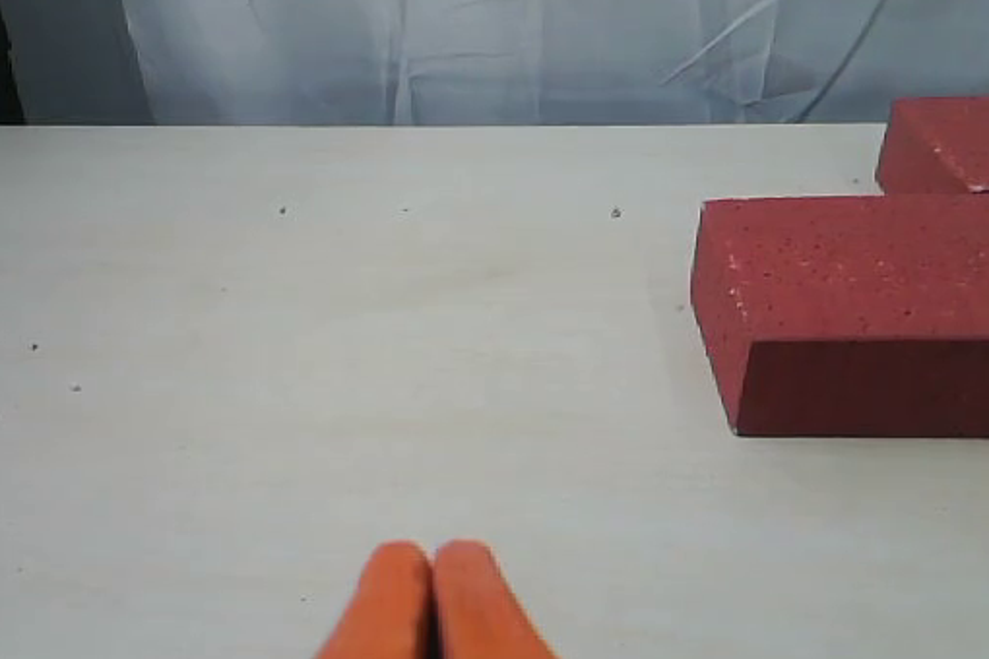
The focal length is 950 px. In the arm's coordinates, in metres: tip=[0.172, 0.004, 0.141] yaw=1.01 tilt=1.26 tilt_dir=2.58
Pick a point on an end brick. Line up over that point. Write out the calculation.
End brick: at (879, 313)
Spot straight below the gripper: below the image
Offset right in the image ≈ 0.178 m
Offset up in the image ≈ 0.232 m
Image right, in the arm's axes = (cos(yaw), sin(yaw)) = (cos(1.01), sin(1.01)) = (0.532, 0.847)
Image up, in the arm's axes = (-sin(yaw), cos(yaw)) = (-0.847, 0.532)
Move = offset right × image right + offset up × image up = 0.178 × (0.532, 0.847) + 0.232 × (-0.847, 0.532) = (-0.102, 0.274) m
Target = tip + move = (0.172, 0.004) + (-0.102, 0.274) = (0.070, 0.278) m
Length of the move = √((-0.102)² + 0.274²) = 0.292 m
Lined up before moving (within 0.02 m)? 0.292 ≥ 0.02, so no
